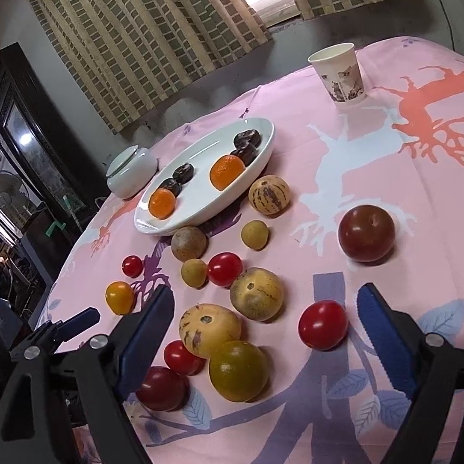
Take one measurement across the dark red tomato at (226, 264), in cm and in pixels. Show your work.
Real size ≈ 3.2 cm
Endpoints: (212, 281), (235, 254)
Size in pixels = √((235 - 212)² + (281 - 254)²) = 35 px
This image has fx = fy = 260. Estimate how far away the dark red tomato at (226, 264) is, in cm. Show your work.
Depth = focal length · real size / size in pixels = 260 · 3.2 / 35 = 23.8 cm
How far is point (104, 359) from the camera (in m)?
0.061
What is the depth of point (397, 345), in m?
0.070
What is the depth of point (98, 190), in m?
1.419
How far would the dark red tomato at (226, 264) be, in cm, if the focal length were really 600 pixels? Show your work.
Depth = focal length · real size / size in pixels = 600 · 3.2 / 35 = 54.9 cm
